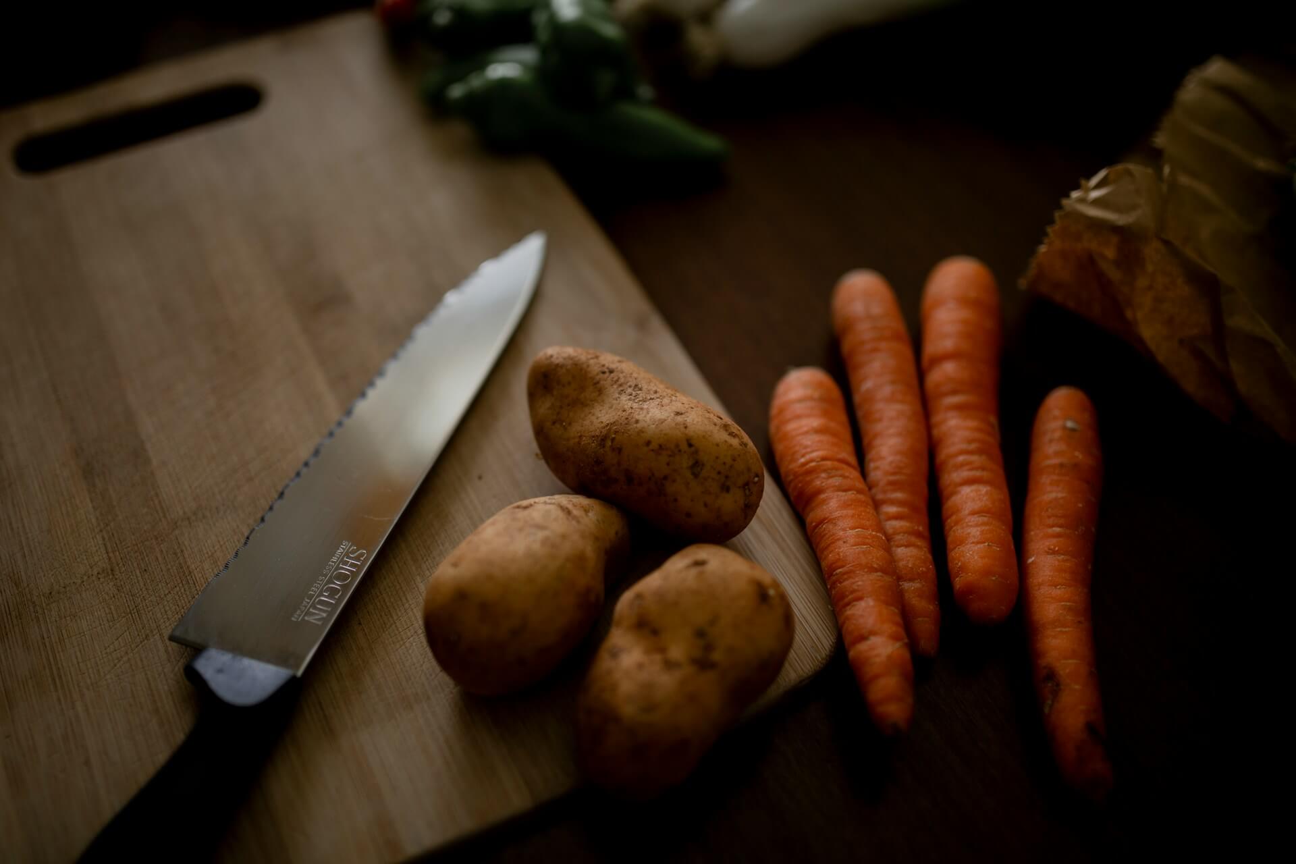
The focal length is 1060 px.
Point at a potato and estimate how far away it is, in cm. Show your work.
Pixel: (678, 669)
Opposite edges: (598, 783), (753, 565)
Size in the image = √((753 - 598)² + (783 - 565)²) = 267 px
Real size ≈ 8.9 cm
Depth = focal length × real size / size in the image = 1060 × 8.9 / 267 = 35.3 cm
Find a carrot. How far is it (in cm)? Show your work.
Pixel: (1064, 586)
Opposite edges: (1060, 387), (1072, 784)
Size in the image = √((1072 - 1060)² + (784 - 387)²) = 397 px
Real size ≈ 15.6 cm
Depth = focal length × real size / size in the image = 1060 × 15.6 / 397 = 41.7 cm
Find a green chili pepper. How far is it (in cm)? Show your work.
Pixel: (570, 129)
Opposite edges: (446, 94), (726, 153)
Size in the image = √((726 - 446)² + (153 - 94)²) = 286 px
Real size ≈ 15.2 cm
Depth = focal length × real size / size in the image = 1060 × 15.2 / 286 = 56.3 cm
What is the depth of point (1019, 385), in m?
0.50
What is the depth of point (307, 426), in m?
0.46
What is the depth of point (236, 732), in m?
0.36
